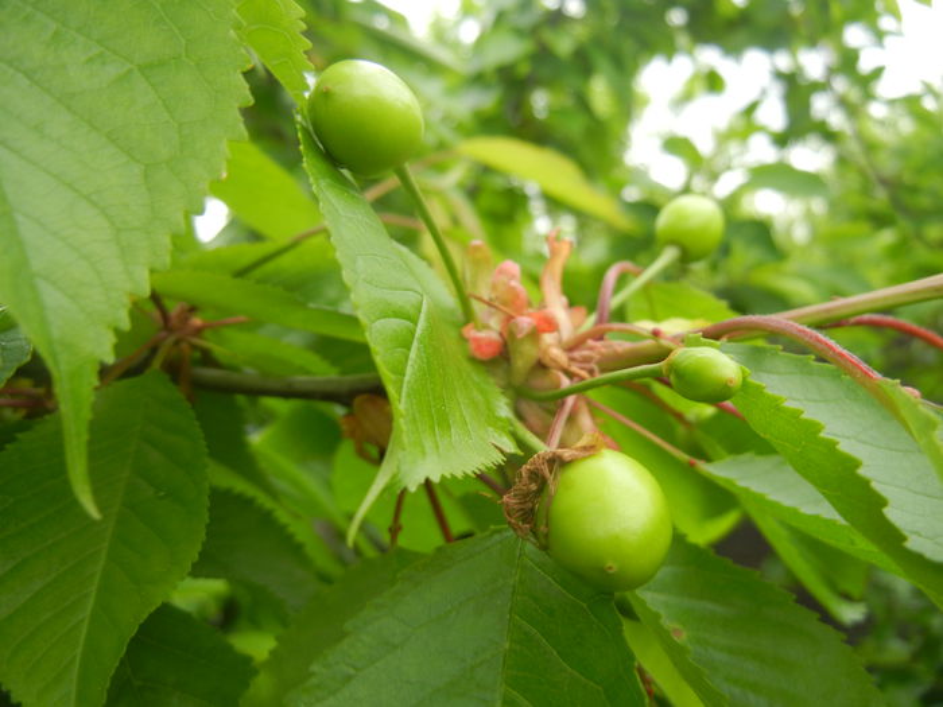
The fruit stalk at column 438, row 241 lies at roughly 11.4 cm from the camera.
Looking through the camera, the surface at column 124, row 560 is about 10.6 cm away.
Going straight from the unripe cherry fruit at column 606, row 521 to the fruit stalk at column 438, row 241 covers 3.2 cm.
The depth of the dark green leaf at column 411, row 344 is 9.5 cm.
